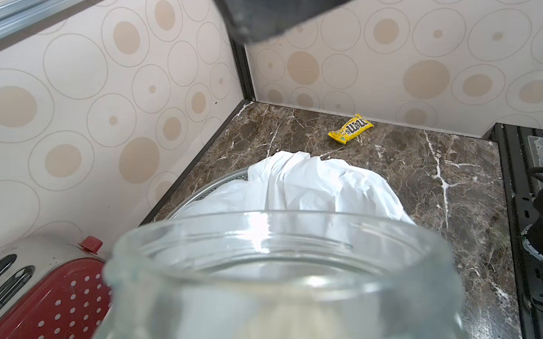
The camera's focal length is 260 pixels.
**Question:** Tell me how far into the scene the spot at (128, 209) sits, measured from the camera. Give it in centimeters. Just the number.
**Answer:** 63.2

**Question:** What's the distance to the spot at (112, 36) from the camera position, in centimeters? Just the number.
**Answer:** 50.5

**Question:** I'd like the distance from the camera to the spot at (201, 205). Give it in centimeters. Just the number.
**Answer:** 28.5

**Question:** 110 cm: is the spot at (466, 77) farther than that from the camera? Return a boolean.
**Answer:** False

